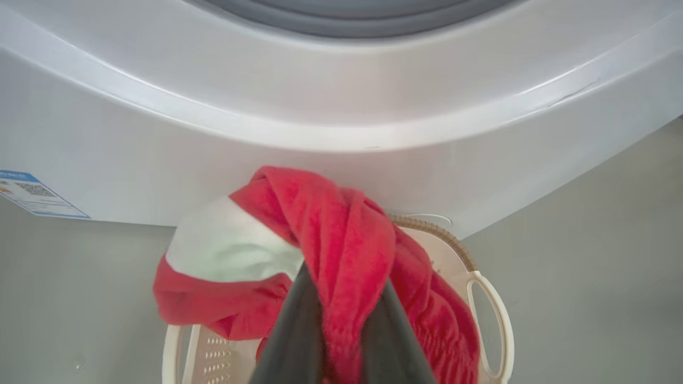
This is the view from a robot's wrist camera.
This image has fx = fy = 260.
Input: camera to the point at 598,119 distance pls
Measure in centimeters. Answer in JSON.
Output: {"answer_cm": 19.0}
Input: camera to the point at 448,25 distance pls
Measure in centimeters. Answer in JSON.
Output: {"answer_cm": 14.7}
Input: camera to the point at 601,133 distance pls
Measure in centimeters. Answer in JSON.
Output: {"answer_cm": 20.5}
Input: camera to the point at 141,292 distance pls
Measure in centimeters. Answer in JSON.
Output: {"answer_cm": 31.6}
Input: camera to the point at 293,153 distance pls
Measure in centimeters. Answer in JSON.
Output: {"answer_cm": 21.3}
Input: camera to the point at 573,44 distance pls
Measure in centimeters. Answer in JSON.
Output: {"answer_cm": 15.5}
